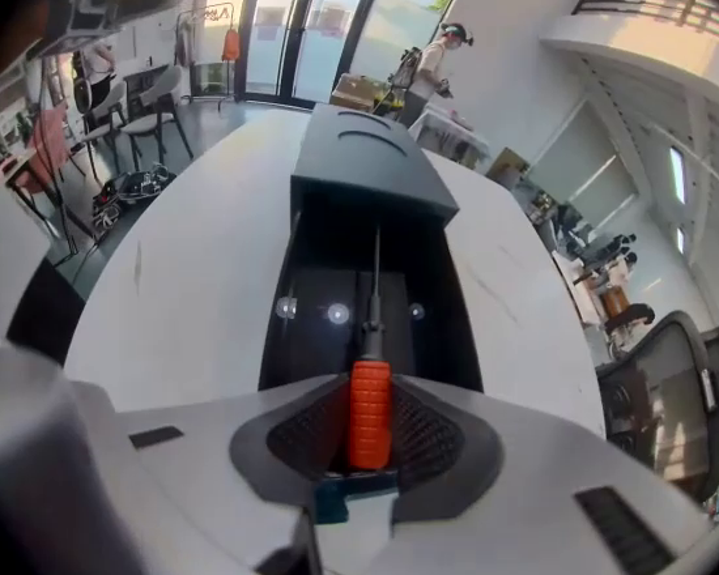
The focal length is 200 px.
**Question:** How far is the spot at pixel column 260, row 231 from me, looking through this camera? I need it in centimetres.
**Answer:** 21.7 cm

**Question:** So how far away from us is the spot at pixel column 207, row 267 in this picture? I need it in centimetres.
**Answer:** 18.0 cm

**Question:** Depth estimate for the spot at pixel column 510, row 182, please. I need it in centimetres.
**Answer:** 249.0 cm

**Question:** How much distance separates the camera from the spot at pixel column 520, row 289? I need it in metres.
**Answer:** 0.290 m

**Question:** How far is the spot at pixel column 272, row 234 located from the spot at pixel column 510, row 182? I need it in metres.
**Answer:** 3.832 m

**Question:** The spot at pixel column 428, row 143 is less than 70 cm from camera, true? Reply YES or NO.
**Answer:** NO

